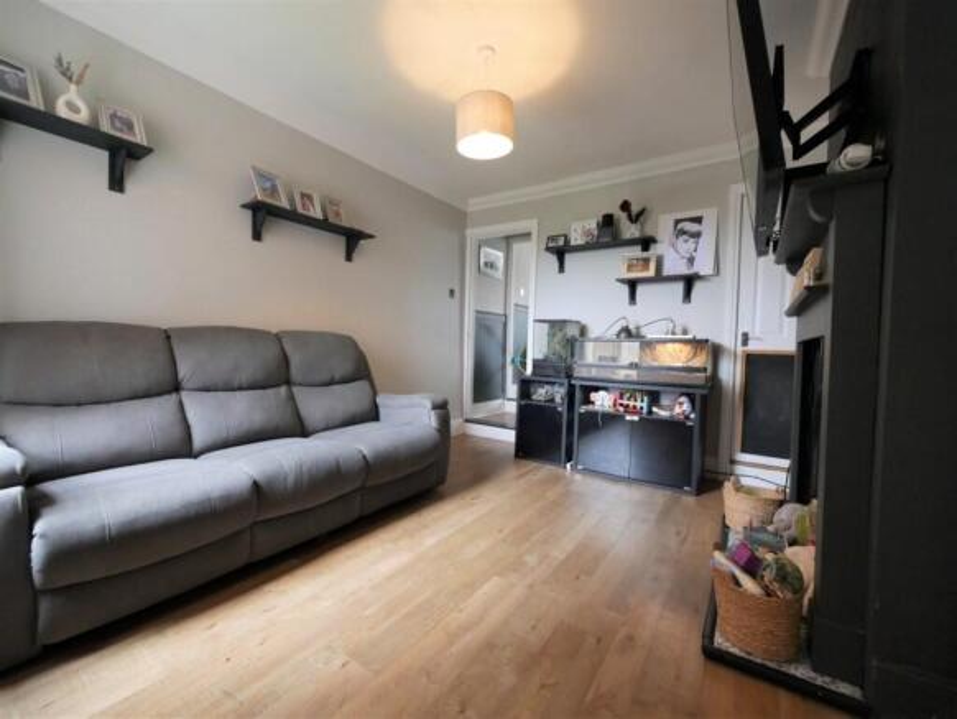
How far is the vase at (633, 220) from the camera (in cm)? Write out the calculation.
Edges: (626, 198), (626, 237)
Real span: about 31.4 cm
Apparent span = 237 - 198 = 39 px
Focal length: about 390 px
Depth = focal length * real span / apparent span = 390 * 31.4 / 39 = 314.0 cm
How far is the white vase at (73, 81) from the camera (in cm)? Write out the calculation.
Edges: (58, 53), (87, 124)
Real span: about 32.8 cm
Apparent span = sqrt((87 - 58)^2 + (124 - 53)^2) = 77 px
Depth = focal length * real span / apparent span = 390 * 32.8 / 77 = 166.1 cm
